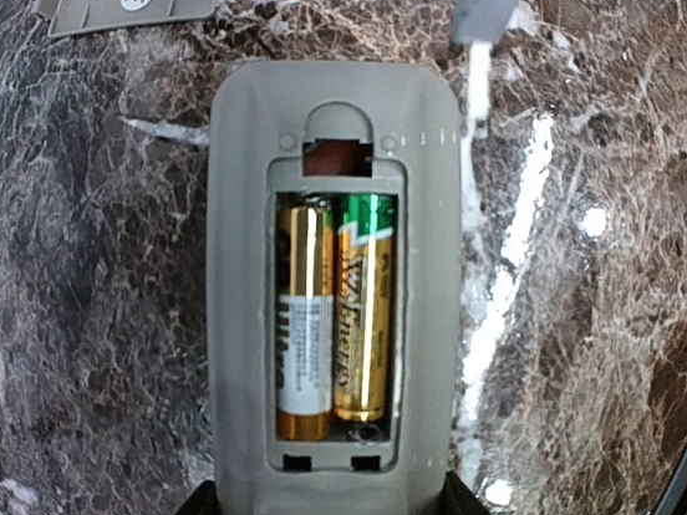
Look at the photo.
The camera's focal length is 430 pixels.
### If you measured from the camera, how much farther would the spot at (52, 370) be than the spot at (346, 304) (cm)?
2.3cm

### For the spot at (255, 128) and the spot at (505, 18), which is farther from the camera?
the spot at (505, 18)

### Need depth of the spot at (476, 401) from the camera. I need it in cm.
9.4cm

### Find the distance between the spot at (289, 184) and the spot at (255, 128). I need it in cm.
1.2cm

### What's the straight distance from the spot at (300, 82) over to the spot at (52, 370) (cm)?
10.0cm

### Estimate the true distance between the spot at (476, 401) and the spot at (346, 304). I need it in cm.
4.5cm

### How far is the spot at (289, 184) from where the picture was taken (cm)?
7.3cm

